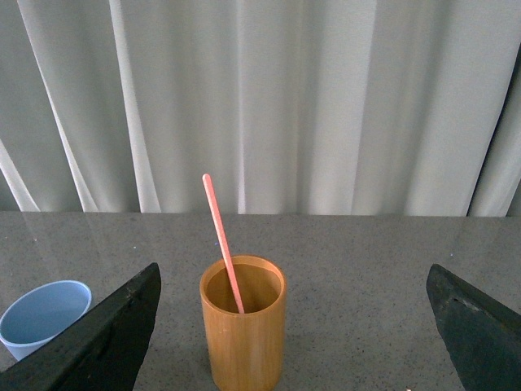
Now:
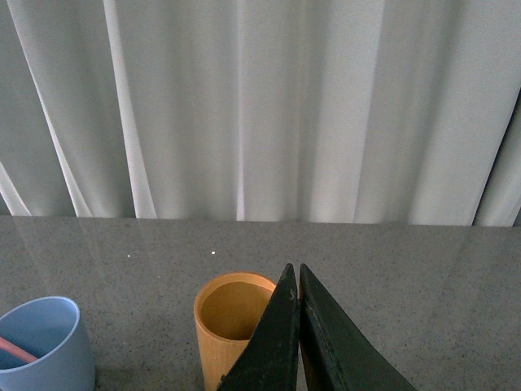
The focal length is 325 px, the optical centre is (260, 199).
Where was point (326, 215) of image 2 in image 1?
[324, 208]
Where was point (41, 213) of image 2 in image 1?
[50, 208]
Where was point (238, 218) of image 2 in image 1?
[239, 211]
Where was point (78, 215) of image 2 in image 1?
[85, 210]
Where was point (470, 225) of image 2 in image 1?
[464, 215]
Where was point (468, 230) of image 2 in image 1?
[462, 221]
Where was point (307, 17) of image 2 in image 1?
[303, 16]
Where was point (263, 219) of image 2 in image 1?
[263, 212]
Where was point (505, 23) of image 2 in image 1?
[493, 20]
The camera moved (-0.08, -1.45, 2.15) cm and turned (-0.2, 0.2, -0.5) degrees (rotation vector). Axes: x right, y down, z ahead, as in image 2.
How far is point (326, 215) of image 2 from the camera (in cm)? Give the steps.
Same point in image 1: (324, 208)
Lens distortion: small
With the camera's turn undone = (324, 208) rotated by (0.2, -0.2, 0.5) degrees = (323, 207)
Disparity in y = 207 - 215 = -8 px, too small to triangulate
Depth: about 62.7 cm
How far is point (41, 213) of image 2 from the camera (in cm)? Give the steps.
Same point in image 1: (50, 208)
Lens distortion: small
With the camera's turn undone = (50, 208) rotated by (0.2, -0.2, 0.5) degrees = (48, 205)
Disparity in y = 205 - 213 = -8 px, too small to triangulate
Depth: about 66.0 cm
